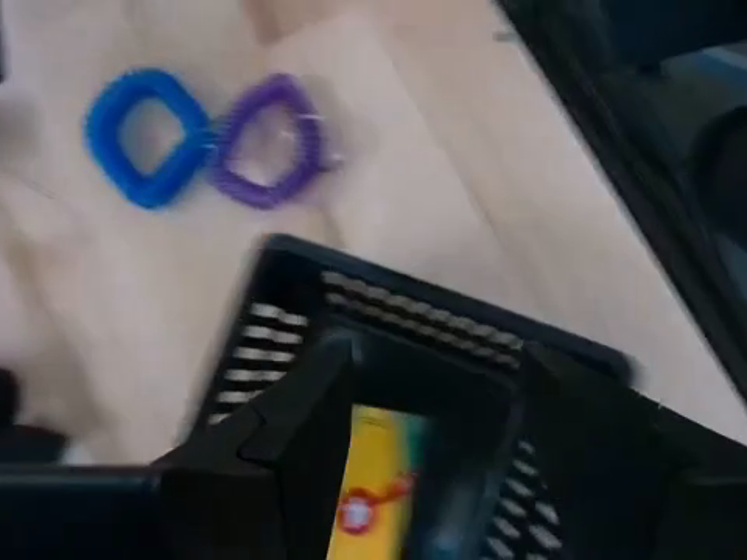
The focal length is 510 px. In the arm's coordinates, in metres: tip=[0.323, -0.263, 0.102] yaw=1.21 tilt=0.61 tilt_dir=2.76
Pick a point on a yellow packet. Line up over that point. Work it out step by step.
Yellow packet: at (377, 498)
Spot straight below the gripper: (414, 390)
Gap right in the image ≈ -0.013 m
Gap up in the image ≈ -0.036 m
Image right, in the arm's axes = (cos(yaw), sin(yaw)) = (cos(1.21), sin(1.21)) = (0.353, 0.936)
Image up, in the arm's axes = (-sin(yaw), cos(yaw)) = (-0.936, 0.353)
Move = gap right · image right + gap up · image up = -0.013 · (0.353, 0.936) + (-0.036) · (-0.936, 0.353) = (0.029, -0.025) m
New position = tip + move = (0.323, -0.263) + (0.029, -0.025) = (0.352, -0.288) m
Length of the move = √(0.029² + (-0.025)²) = 0.038 m
Lined up already (within 0.02 m)? 0.038 ≥ 0.02, so no
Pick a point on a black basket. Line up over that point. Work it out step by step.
Black basket: at (355, 311)
Spot straight below the gripper: (414, 390)
Gap right in the image ≈ -0.022 m
Gap up in the image ≈ 0.026 m
Image right, in the arm's axes = (cos(yaw), sin(yaw)) = (cos(1.21), sin(1.21)) = (0.353, 0.936)
Image up, in the arm's axes = (-sin(yaw), cos(yaw)) = (-0.936, 0.353)
Move = gap right · image right + gap up · image up = -0.022 · (0.353, 0.936) + 0.026 · (-0.936, 0.353) = (-0.032, -0.011) m
New position = tip + move = (0.323, -0.263) + (-0.032, -0.011) = (0.291, -0.274) m
Length of the move = √((-0.032)² + (-0.011)²) = 0.034 m
Lined up already (within 0.02 m)? 0.034 ≥ 0.02, so no
